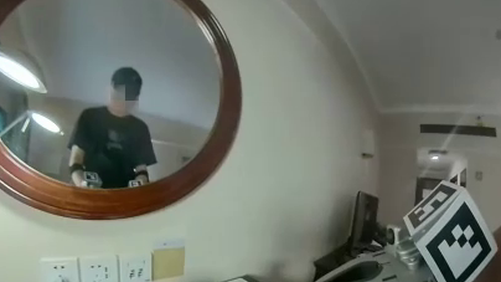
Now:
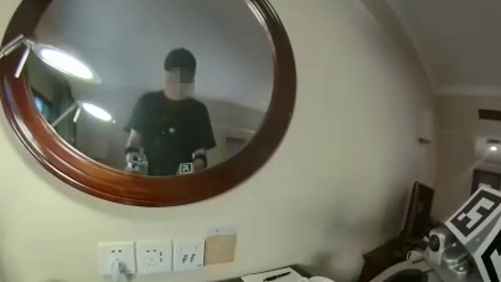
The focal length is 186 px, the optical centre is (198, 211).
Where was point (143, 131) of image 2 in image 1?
[86, 146]
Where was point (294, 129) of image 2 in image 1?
[238, 146]
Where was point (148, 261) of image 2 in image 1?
[93, 277]
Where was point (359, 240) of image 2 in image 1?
[308, 248]
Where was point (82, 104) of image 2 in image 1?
[31, 115]
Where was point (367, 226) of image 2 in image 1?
[315, 235]
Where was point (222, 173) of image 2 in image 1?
[167, 186]
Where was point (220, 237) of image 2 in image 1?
[167, 251]
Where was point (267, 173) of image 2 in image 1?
[212, 187]
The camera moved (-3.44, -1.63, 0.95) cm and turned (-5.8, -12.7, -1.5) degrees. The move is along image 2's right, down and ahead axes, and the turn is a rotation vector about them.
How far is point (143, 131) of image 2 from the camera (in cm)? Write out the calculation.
Same point in image 1: (86, 146)
Lens distortion: too large to triangulate
Estimated depth ≈ 39.1 cm
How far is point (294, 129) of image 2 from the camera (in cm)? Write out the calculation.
Same point in image 1: (238, 146)
Lens distortion: too large to triangulate
Estimated depth ≈ 53.6 cm
